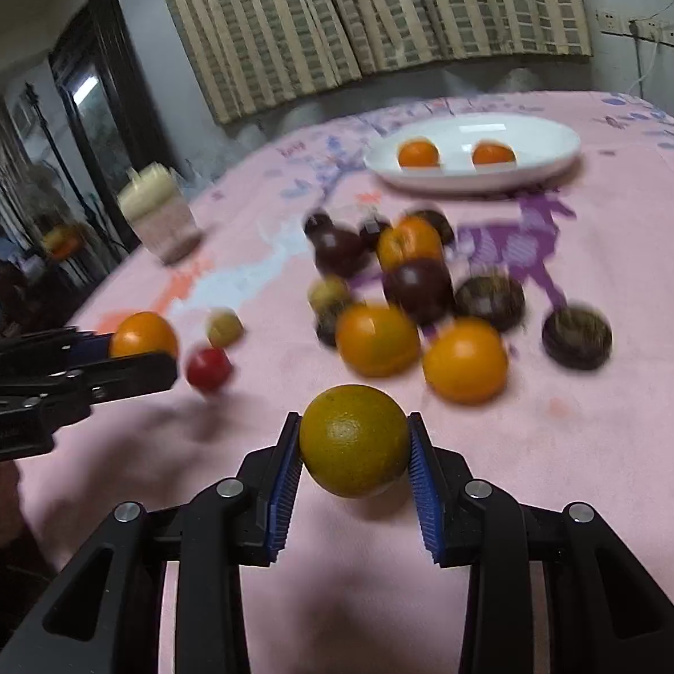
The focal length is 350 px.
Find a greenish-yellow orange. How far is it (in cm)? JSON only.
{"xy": [355, 439], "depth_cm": 9.5}
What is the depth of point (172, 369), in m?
0.15
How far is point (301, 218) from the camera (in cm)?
36.1
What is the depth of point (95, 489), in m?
0.17
